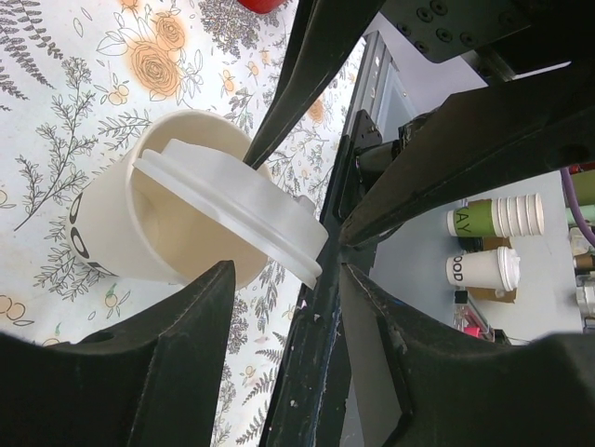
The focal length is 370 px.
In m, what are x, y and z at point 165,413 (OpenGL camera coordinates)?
(-0.024, -0.036, -0.070)

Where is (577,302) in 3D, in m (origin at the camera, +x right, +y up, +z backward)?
(1.582, -0.413, -1.981)

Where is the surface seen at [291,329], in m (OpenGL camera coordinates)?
(0.001, -0.106, -0.378)

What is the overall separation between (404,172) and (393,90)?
2.004ft

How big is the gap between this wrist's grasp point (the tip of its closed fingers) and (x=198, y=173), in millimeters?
55

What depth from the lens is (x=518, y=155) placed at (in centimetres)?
10.0

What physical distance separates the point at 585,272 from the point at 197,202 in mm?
2704

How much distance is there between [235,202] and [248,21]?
13.43 inches

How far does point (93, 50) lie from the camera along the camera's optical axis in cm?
25.0

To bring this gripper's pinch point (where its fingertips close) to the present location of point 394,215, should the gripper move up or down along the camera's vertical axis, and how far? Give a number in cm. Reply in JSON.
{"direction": "up", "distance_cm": 2.2}

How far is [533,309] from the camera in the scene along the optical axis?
206.1 centimetres

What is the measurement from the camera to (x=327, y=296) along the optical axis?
432mm

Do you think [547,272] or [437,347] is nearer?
[437,347]

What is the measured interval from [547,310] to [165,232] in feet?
7.838

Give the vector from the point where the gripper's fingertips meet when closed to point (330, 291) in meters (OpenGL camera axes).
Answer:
(0.049, -0.058, -0.287)

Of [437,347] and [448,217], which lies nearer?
[437,347]

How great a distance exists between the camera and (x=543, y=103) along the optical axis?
0.314ft

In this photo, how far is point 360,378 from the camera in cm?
10.8

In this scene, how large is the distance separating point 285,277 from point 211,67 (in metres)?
0.214

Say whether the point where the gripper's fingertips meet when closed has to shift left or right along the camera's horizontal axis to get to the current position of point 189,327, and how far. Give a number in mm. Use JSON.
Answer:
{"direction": "left", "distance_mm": 22}

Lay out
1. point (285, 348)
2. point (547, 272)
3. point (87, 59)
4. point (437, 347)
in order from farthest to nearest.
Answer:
point (547, 272)
point (285, 348)
point (87, 59)
point (437, 347)

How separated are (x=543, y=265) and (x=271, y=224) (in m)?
2.534

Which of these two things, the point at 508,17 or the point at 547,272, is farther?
the point at 547,272

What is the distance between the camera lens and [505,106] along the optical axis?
4.31 inches

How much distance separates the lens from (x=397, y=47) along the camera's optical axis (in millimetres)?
667

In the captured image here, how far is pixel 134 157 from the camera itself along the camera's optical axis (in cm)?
14.3

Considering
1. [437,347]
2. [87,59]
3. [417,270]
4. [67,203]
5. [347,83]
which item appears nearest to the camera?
[437,347]
